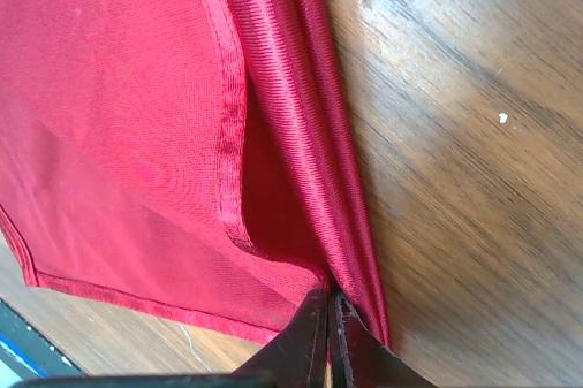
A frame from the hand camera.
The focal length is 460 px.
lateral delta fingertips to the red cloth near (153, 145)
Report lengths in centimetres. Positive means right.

-5.6

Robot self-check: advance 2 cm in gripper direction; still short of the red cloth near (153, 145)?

Yes.

